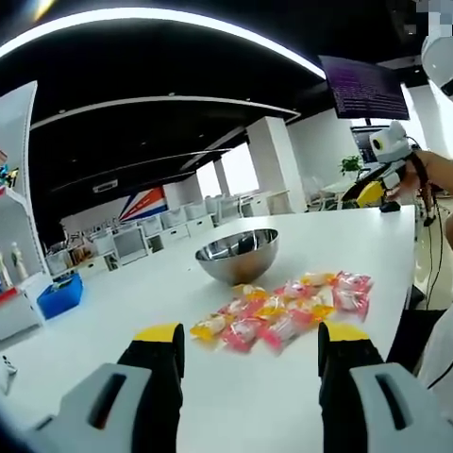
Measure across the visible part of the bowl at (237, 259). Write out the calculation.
Physical size ≈ 15.6 cm
Opposite edges: (204, 269), (276, 248)
Size in pixels = √((276 - 204)² + (269 - 248)²) = 75 px
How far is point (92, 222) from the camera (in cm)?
500.0
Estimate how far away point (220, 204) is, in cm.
292.9
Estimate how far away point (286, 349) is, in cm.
22.0
